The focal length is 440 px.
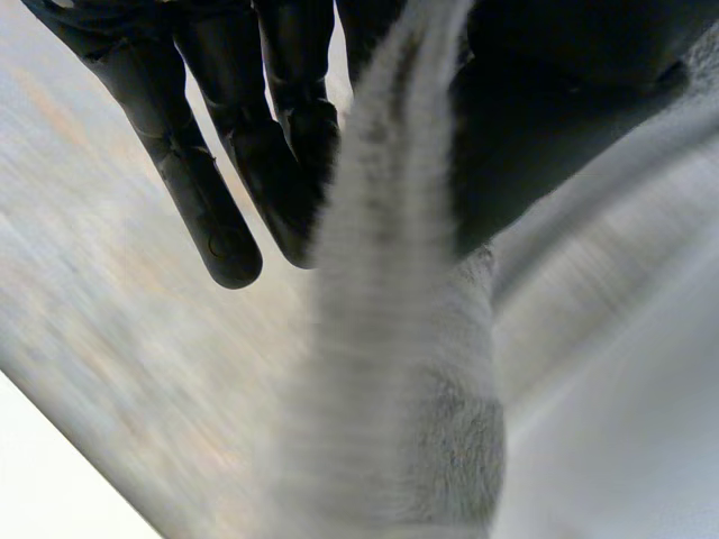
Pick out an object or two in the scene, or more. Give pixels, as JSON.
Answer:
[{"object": "towel", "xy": [387, 337]}]

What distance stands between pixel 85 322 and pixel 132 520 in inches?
8.53

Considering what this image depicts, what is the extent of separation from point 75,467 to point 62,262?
220 millimetres

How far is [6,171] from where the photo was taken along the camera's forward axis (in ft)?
1.57

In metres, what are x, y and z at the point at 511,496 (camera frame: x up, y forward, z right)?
(-0.235, 0.460, 0.159)

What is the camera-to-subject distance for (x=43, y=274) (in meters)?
0.48

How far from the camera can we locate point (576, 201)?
0.51 metres

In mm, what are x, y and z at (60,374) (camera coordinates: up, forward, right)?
(-112, 482, -331)

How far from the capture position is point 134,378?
1.594ft

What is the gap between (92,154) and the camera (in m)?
0.48

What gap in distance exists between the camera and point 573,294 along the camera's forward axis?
51.3cm

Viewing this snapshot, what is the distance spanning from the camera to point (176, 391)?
48.8cm

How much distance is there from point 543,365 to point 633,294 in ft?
0.45

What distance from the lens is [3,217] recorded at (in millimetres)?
479

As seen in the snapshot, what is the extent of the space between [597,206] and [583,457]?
0.920ft
